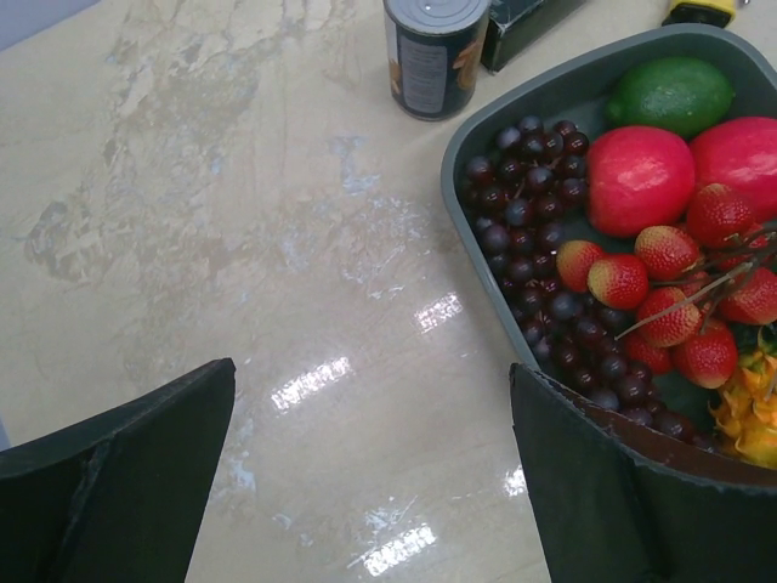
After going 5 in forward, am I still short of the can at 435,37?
Yes
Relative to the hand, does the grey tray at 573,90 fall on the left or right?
Right
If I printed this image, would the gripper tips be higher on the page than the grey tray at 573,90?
No
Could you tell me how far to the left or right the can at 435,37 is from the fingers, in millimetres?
Right 35 mm
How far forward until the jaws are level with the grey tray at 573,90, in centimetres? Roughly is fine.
28 cm
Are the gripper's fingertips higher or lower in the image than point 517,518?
Higher
